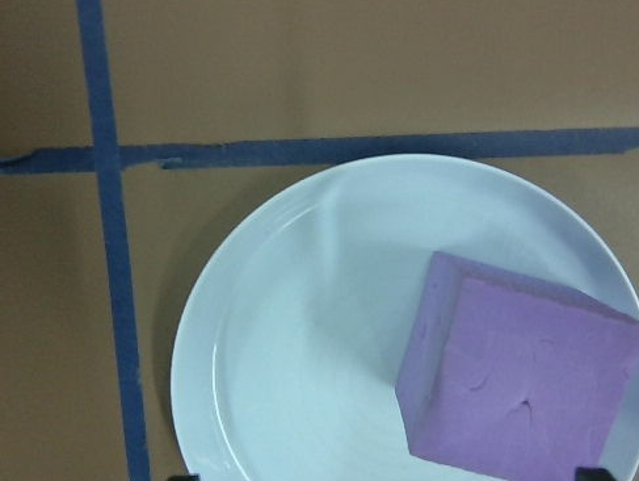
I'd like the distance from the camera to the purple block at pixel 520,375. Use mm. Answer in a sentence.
Relative to the camera, the purple block at pixel 520,375 sits at a depth of 189 mm.
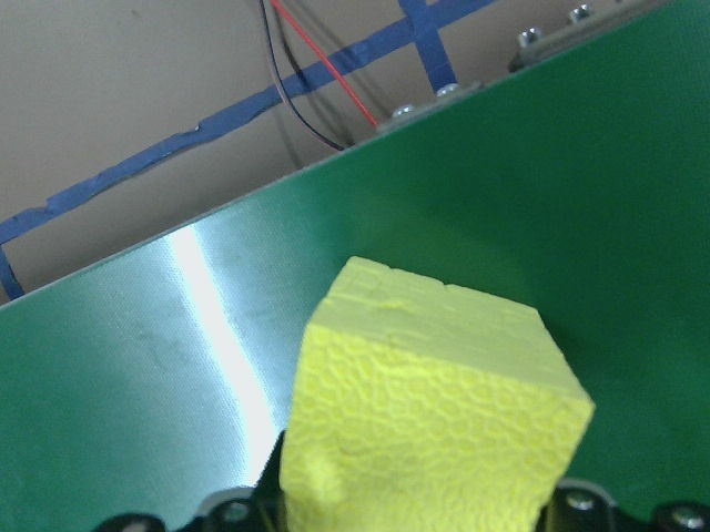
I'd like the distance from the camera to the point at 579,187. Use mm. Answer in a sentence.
Relative to the camera, the point at 579,187 sits at a depth of 146 mm.
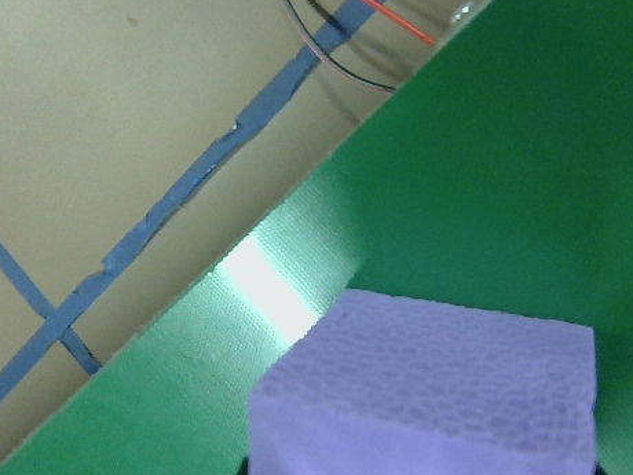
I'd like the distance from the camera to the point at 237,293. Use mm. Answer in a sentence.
Relative to the camera, the point at 237,293 sits at a depth of 174 mm.
